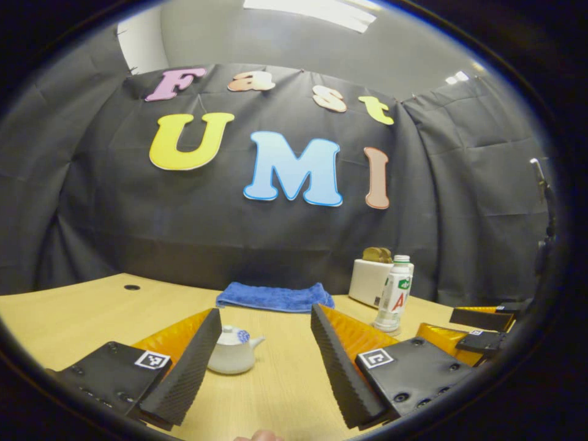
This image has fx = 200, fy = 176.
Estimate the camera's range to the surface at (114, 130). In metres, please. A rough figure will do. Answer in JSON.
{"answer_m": 0.56}
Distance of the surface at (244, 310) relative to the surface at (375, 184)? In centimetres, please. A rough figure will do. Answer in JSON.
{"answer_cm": 79}
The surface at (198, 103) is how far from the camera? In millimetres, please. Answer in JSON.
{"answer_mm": 708}
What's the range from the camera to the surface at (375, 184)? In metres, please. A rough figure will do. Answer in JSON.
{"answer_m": 0.84}
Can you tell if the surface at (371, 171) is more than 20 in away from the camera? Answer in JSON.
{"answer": true}
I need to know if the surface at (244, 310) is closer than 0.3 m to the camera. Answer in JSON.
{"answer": false}
